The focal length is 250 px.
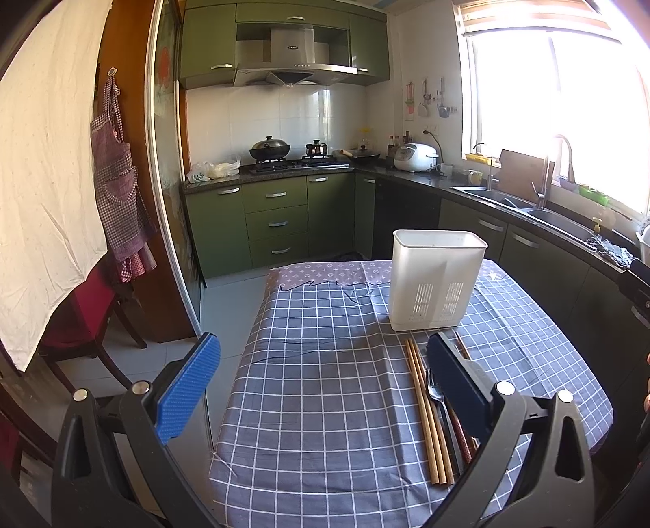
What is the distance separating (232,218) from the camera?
1.664 meters

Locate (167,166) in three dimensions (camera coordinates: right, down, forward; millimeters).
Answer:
(-889, -572, 1149)

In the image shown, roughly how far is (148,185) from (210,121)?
1215 millimetres

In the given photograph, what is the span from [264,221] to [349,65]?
149.5 cm

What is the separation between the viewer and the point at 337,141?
223.5 centimetres

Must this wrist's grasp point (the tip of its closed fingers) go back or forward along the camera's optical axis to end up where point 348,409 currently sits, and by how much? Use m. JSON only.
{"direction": "forward", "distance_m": 0.146}

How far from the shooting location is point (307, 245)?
6.563 ft

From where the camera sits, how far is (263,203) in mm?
1701

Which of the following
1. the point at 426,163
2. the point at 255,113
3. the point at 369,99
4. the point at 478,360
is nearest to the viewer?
the point at 478,360

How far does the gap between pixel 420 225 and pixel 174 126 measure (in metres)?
1.750

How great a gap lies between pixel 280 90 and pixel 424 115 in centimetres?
126.6

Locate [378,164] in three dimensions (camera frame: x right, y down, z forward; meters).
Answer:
(0.448, -0.820, 1.873)

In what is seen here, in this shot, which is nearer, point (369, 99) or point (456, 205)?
point (456, 205)

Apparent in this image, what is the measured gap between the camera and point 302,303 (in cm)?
48.0

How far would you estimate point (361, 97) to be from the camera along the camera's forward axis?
2.113 m

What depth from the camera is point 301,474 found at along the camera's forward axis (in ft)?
0.649

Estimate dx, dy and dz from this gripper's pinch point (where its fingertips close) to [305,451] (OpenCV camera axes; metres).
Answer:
(-0.020, 0.175, 0.094)

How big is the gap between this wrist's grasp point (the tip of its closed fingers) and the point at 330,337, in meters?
0.277

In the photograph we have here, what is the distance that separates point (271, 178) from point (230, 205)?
1.131 ft

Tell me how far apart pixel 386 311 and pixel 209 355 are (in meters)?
0.387

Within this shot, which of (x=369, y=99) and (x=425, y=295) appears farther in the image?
(x=369, y=99)

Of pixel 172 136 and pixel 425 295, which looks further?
pixel 172 136

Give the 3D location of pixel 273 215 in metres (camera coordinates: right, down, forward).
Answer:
(-0.362, -0.369, 1.774)

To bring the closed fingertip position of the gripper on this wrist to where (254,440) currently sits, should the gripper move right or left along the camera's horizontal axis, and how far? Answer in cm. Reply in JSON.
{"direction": "left", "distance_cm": 8.0}

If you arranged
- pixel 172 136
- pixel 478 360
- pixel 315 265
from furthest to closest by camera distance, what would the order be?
pixel 172 136 → pixel 315 265 → pixel 478 360

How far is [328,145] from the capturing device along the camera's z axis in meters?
2.213

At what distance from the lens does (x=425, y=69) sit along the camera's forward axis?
1421 millimetres
